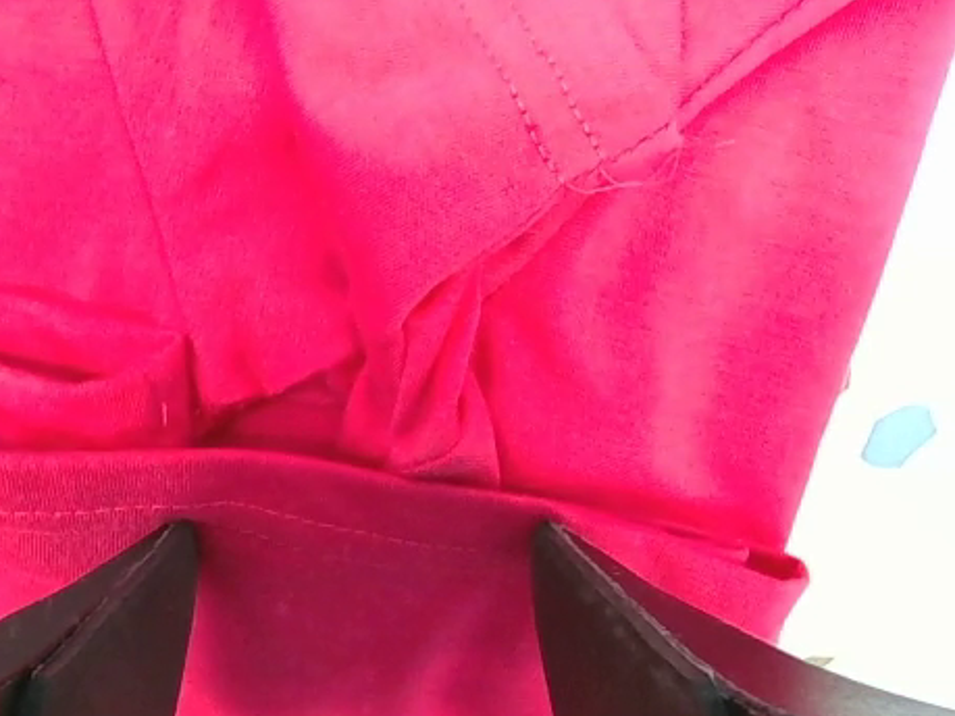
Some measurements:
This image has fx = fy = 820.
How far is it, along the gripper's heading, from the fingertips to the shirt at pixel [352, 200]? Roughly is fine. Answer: 0.03 m
